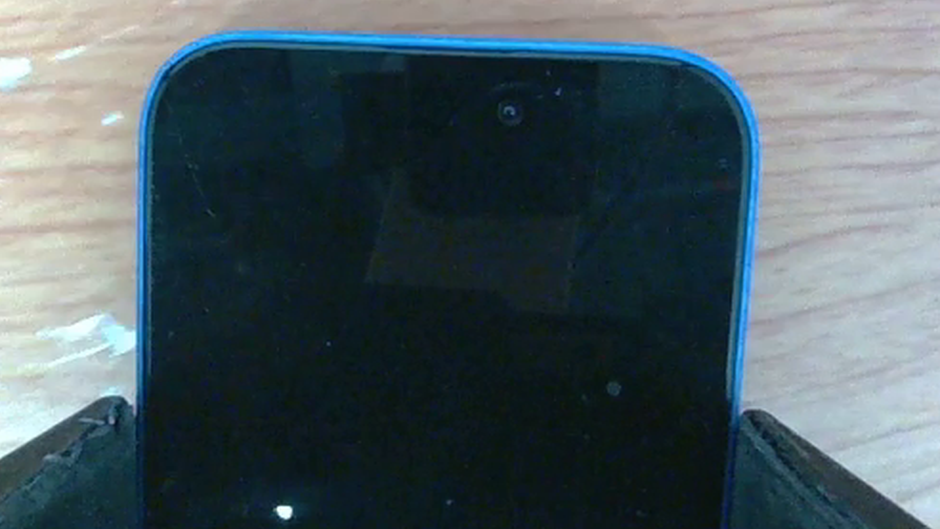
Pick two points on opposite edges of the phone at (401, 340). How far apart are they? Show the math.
Real size ≈ 6.9 cm
Edge pixels: (144, 338), (742, 343)
Size in the image = √((742 − 144)² + (343 − 338)²) = 598 px
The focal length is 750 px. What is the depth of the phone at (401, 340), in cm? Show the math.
Distance = focal length × real size ÷ size in the image = 750 × 6.9 ÷ 598 = 8.7 cm
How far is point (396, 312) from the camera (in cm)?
8.5
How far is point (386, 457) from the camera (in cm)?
8.5
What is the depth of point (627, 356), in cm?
8.5
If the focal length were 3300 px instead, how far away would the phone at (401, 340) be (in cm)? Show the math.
Distance = focal length × real size ÷ size in the image = 3300 × 6.9 ÷ 598 = 38.1 cm
